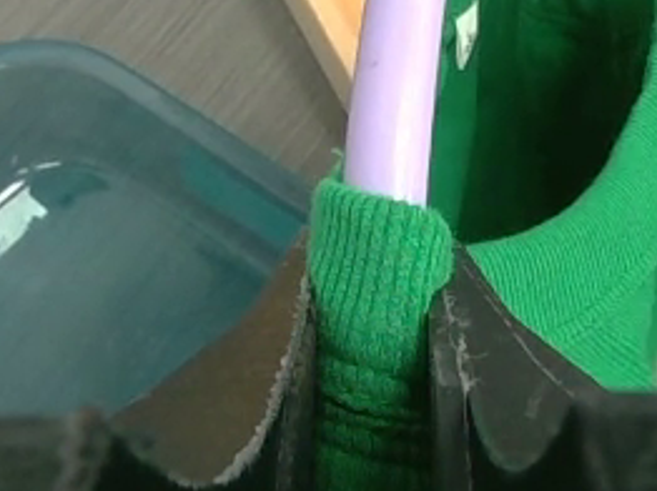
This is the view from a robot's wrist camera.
Query: I'd like to know the distance between the spot at (417, 216) and the green strap located at (374, 279). (Unit: inches)
Result: Approximately 0.3 inches
Query: Estimate the camera's range to the spot at (618, 174). (Unit: inches)
Result: Approximately 6.6 inches
Query: What's the distance from my viewpoint to the green strap located at (374, 279) in inches?
Result: Approximately 4.5 inches
Query: Distance between the spot at (94, 108) and the spot at (618, 174) please
(Unit: inches)
Result: Approximately 15.4 inches
